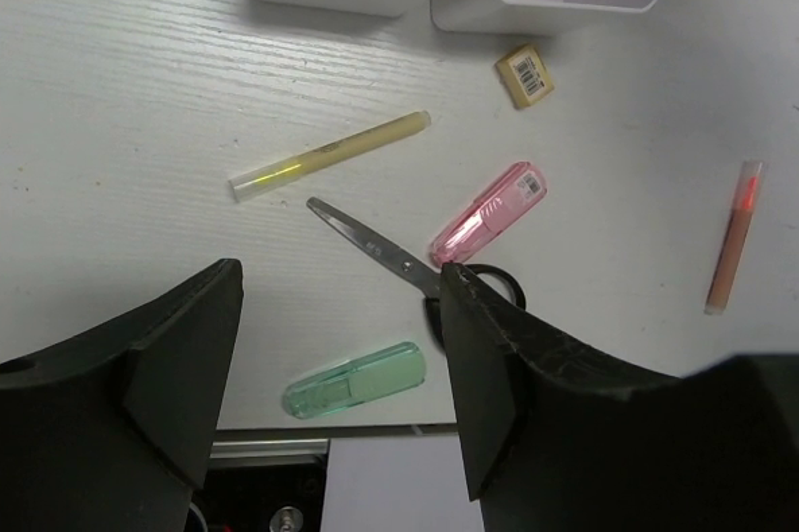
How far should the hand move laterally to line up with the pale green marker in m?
0.004 meters to the right

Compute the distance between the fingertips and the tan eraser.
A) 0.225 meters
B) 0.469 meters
A

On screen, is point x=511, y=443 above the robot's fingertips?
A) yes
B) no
B

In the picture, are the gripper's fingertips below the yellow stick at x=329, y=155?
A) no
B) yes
B

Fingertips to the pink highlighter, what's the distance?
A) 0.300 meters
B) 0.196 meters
B

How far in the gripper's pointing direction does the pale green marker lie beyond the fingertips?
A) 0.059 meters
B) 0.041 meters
B

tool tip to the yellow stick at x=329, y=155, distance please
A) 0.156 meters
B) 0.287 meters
A

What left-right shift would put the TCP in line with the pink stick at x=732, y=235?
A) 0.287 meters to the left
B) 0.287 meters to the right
B

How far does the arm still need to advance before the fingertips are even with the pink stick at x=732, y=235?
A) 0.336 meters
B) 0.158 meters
B

